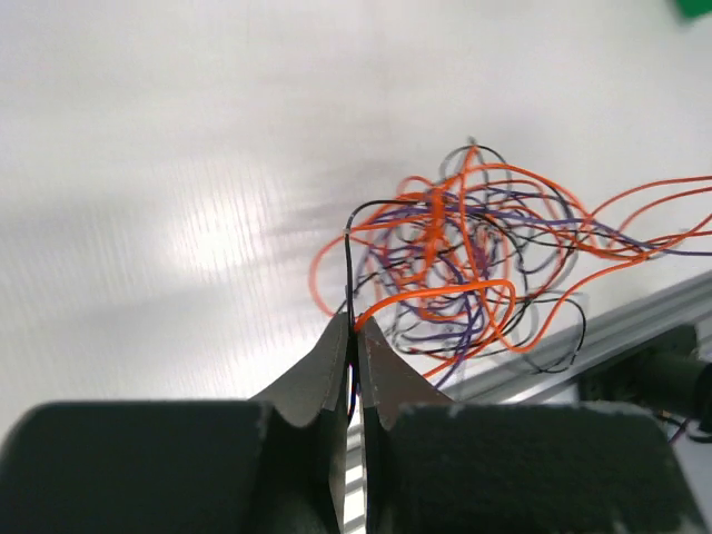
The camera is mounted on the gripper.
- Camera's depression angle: 65°
